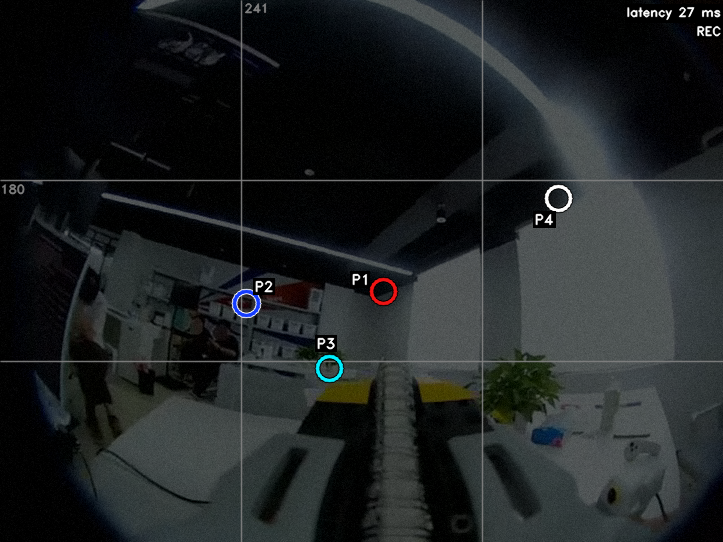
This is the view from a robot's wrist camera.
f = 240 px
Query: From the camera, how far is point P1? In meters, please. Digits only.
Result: 5.75
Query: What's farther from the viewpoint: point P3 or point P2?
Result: point P2
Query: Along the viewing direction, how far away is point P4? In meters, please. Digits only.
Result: 2.11
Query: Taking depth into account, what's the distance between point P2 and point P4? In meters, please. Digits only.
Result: 5.60
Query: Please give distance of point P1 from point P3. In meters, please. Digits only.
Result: 2.91
